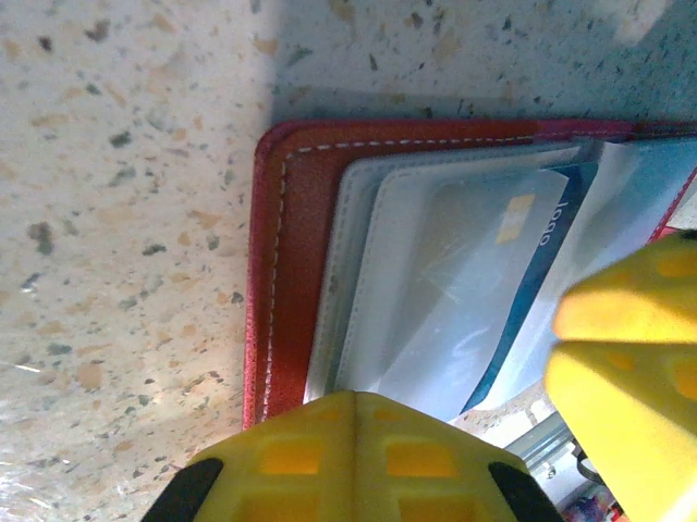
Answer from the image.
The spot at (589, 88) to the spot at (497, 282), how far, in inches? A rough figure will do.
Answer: My estimate is 2in.
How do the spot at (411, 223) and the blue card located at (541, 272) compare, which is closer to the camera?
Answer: It looks like the spot at (411, 223) is nearer.
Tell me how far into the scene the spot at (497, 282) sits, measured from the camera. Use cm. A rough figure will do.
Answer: That's 10cm.
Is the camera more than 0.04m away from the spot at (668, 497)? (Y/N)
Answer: Y
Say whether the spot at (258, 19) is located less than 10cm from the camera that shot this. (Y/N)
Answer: Y
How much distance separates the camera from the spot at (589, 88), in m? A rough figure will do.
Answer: The camera is 0.09m from the spot at (589, 88).
